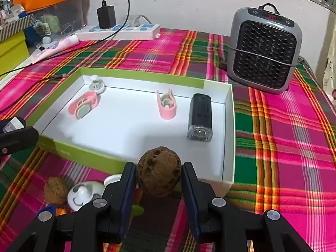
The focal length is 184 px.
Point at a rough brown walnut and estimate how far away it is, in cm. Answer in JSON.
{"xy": [159, 171], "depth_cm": 10.4}
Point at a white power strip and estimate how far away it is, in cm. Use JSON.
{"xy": [138, 34], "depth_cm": 43.6}
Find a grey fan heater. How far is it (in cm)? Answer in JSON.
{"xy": [263, 46], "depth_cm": 22.4}
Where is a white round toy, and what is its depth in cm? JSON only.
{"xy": [82, 194], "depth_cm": 13.9}
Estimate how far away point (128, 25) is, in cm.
47.3
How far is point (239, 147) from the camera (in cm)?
19.9
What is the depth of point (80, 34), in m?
0.47
